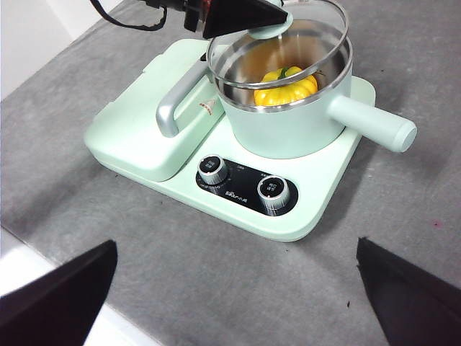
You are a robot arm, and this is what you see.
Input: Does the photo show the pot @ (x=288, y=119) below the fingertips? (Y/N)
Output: N.
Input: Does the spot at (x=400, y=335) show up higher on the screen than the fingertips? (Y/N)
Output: N.
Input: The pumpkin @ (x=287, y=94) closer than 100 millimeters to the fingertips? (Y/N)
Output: N.
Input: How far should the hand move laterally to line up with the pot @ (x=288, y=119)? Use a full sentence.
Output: The off-center distance of the pot @ (x=288, y=119) from the gripper centerline is 0.05 meters to the right.
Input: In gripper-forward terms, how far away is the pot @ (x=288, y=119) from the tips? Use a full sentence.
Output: The approach depth from the fingertips to the pot @ (x=288, y=119) is about 0.23 meters.
